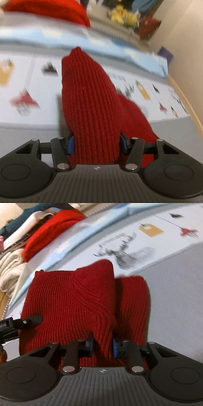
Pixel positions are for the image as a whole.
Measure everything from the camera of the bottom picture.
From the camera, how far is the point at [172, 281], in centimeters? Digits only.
21.3

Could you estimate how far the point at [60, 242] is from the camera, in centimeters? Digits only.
72.3

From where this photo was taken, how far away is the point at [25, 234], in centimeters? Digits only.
68.7

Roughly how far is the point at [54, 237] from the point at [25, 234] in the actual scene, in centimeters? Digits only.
31.3

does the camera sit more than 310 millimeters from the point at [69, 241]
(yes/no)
Yes.

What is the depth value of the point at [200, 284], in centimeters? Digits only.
17.0

